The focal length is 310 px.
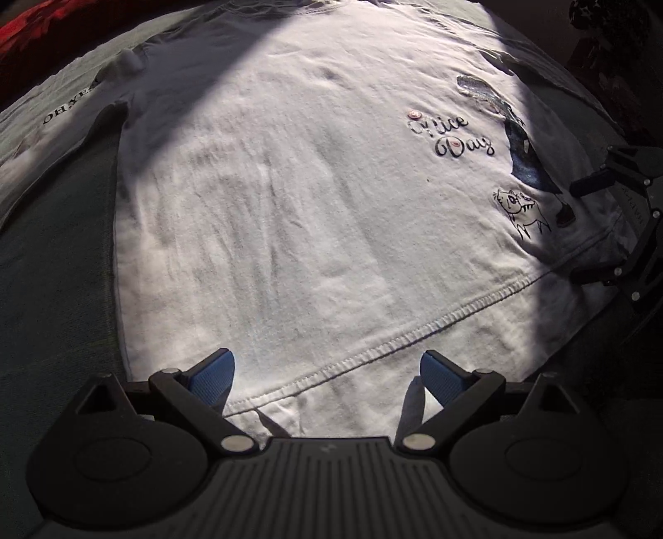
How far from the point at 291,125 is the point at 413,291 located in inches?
5.72

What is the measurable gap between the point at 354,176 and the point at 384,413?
14.4 cm

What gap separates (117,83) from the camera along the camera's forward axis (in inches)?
9.06

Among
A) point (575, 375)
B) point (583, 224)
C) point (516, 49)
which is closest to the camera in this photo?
point (575, 375)

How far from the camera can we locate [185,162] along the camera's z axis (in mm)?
191

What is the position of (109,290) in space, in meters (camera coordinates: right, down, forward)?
(-0.136, 0.006, 0.157)

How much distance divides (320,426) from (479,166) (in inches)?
8.37

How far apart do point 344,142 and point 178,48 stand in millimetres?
257

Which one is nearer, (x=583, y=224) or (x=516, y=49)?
(x=583, y=224)

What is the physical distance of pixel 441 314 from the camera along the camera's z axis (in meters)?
0.17

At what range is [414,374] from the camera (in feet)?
0.51

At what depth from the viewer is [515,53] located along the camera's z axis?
326mm

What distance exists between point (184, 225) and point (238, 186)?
0.04 meters

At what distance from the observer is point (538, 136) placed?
24.3cm

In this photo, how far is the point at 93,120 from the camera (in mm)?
205

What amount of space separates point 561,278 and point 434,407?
147mm

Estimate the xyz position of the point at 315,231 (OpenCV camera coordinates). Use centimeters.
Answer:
(-0.8, -2.8, 17.9)

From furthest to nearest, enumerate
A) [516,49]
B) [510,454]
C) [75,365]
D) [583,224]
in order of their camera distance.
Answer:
[516,49] > [583,224] > [75,365] > [510,454]

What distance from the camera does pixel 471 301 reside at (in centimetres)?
17.1

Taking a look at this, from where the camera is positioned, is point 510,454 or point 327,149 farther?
point 327,149

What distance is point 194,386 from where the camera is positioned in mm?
98

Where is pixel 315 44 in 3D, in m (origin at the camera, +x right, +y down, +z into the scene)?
(-0.013, -0.244, 0.251)
